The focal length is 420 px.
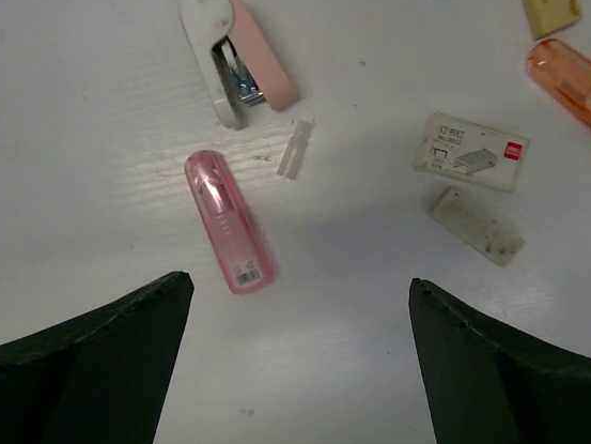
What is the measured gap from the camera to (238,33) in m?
0.212

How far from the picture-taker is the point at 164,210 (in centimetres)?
25.0

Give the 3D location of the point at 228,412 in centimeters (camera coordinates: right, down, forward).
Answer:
(-4.3, 12.2, 26.6)

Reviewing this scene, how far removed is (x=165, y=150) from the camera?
24.6 centimetres

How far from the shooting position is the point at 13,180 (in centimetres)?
25.3

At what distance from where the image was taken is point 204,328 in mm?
259

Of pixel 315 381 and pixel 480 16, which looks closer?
pixel 480 16

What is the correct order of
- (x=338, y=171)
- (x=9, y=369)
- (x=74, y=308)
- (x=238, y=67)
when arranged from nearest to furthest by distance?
(x=9, y=369) → (x=238, y=67) → (x=338, y=171) → (x=74, y=308)

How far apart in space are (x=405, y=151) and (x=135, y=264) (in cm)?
17.3

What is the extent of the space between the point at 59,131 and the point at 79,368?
0.207 meters

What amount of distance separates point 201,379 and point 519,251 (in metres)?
0.210

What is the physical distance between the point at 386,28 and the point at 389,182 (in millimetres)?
84

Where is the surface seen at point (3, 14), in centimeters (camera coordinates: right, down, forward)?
(-16.0, -11.4, 24.1)

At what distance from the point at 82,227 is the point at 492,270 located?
0.805ft

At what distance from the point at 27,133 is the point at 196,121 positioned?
0.324 feet

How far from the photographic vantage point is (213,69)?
21.3 centimetres

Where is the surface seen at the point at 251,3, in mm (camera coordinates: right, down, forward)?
(-24, -118, 232)

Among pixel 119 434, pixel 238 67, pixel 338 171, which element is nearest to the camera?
pixel 119 434

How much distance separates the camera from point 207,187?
0.237m

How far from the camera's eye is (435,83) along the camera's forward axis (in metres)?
0.232

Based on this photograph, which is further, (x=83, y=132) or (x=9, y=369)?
(x=83, y=132)

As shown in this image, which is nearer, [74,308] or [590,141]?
[590,141]

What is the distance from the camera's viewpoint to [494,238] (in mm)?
230
